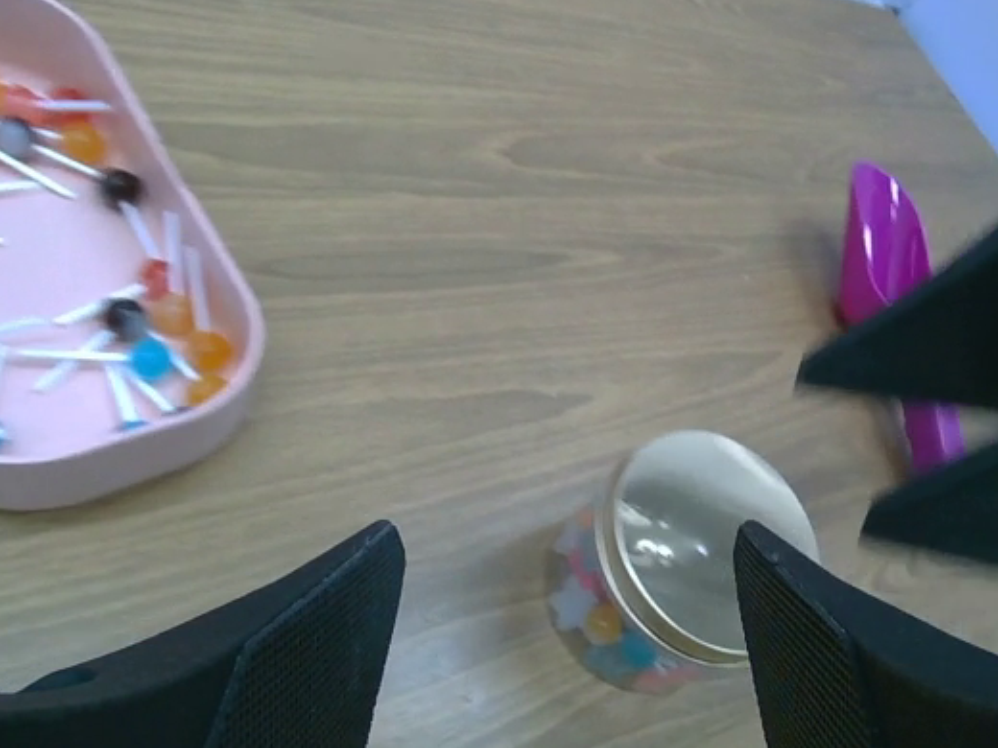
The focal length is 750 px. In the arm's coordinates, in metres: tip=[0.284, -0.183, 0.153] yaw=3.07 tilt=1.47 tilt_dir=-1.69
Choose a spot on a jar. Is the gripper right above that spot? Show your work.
Jar: at (643, 610)
Where the gripper would land: (405, 704)
Offset right in the image ≈ 0.058 m
Offset up in the image ≈ 0.020 m
Image right, in the arm's axes = (cos(yaw), sin(yaw)) = (cos(3.07), sin(3.07)) = (-0.997, 0.072)
Image up, in the arm's axes = (-sin(yaw), cos(yaw)) = (-0.072, -0.997)
Move = offset right · image right + offset up · image up = 0.058 · (-0.997, 0.072) + 0.020 · (-0.072, -0.997) = (-0.059, -0.016) m
New position = tip + move = (0.284, -0.183) + (-0.059, -0.016) = (0.225, -0.199) m
Distance to move = √((-0.059)² + (-0.016)²) = 0.061 m
Lined up (within 0.02 m)? 0.061 ≥ 0.02, so no
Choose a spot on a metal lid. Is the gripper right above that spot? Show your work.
Metal lid: at (682, 493)
Where the gripper would land: (405, 704)
Offset right in the image ≈ 0.071 m
Offset up in the image ≈ 0.062 m
Image right, in the arm's axes = (cos(yaw), sin(yaw)) = (cos(3.07), sin(3.07)) = (-0.997, 0.072)
Image up, in the arm's axes = (-sin(yaw), cos(yaw)) = (-0.072, -0.997)
Move = offset right · image right + offset up · image up = 0.071 · (-0.997, 0.072) + 0.062 · (-0.072, -0.997) = (-0.075, -0.057) m
New position = tip + move = (0.284, -0.183) + (-0.075, -0.057) = (0.209, -0.240) m
Distance to move = √((-0.075)² + (-0.057)²) = 0.094 m
Lined up (within 0.02 m)? 0.094 ≥ 0.02, so no
